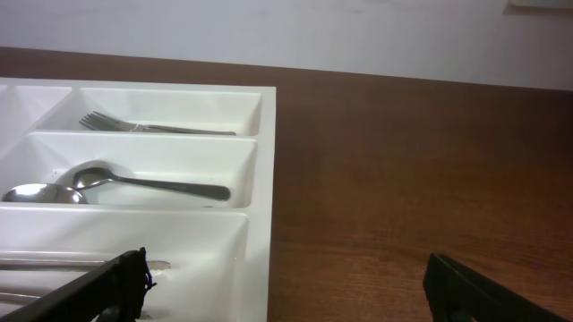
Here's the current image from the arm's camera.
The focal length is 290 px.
Sideways move to line up with the small metal spoon at [34, 192], please. Tell me briefly. Answer: Approximately 8.9 inches to the left.
How far ahead of the fingertips is the small metal spoon at [34, 192], measured along the gripper's pointing direction? Tell me briefly. Answer: 5.9 inches.
